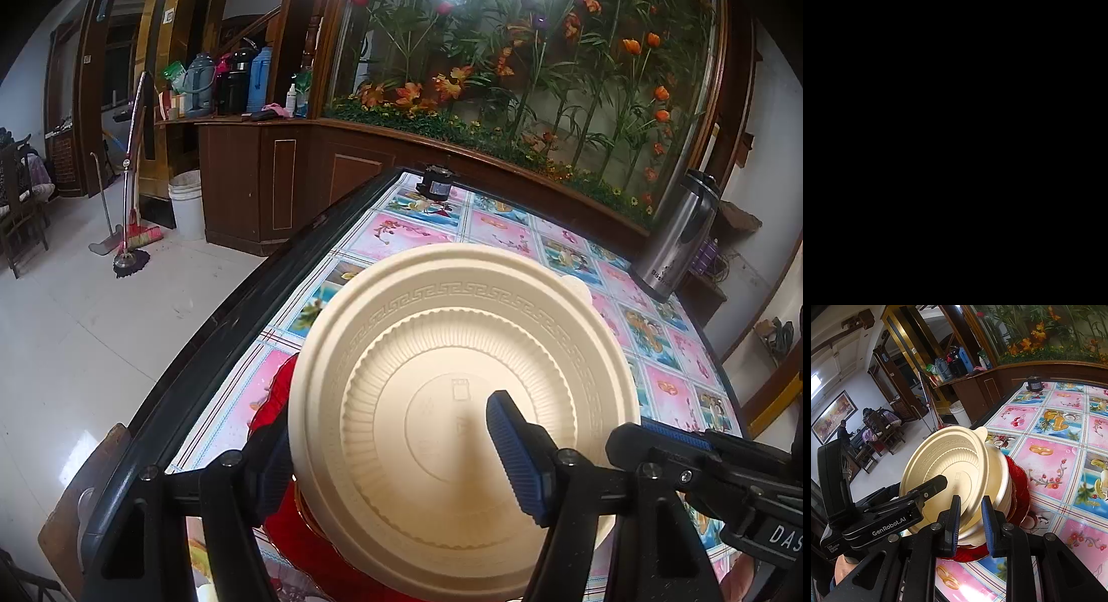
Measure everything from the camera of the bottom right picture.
(1) What's the depth of the floral plastic cloth near [1085, 453] in this frame in m?
Solution: 0.196 metres
(2) Tell me the distance from the camera to the spot at [872, 394]. Give it in m.
Solution: 3.831 metres
(3) Distance of the cream bowl near [947, 460] from camera < 0.33 metres? Write 1 for yes and 0 for no.
Solution: 1
(4) Any idea how far the spot at [913, 441] is from the cream bowl near [947, 460] in m?
Solution: 2.745 metres
